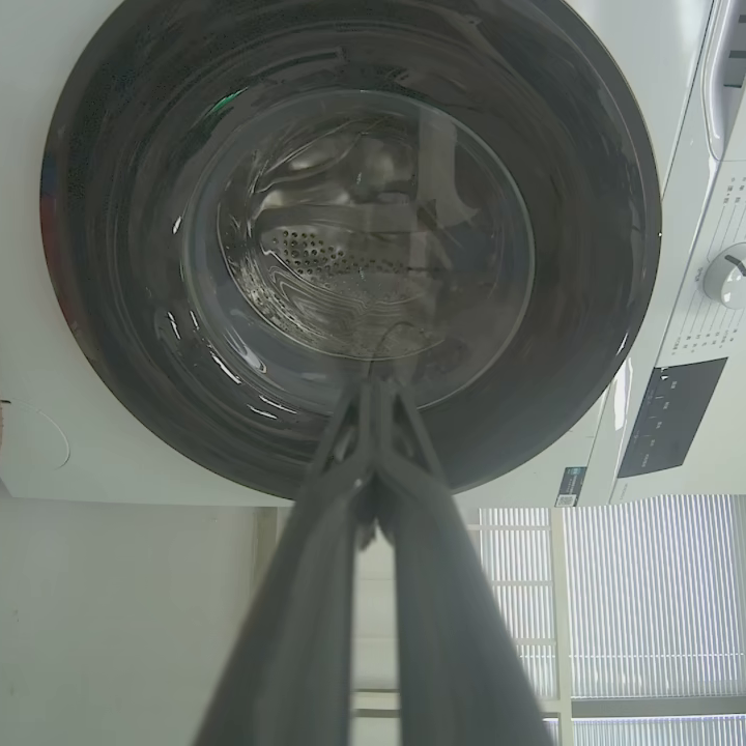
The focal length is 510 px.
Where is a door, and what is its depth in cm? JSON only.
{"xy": [130, 312], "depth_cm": 42.9}
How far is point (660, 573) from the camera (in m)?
1.874
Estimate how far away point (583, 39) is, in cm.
32.9
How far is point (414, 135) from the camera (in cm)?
40.5
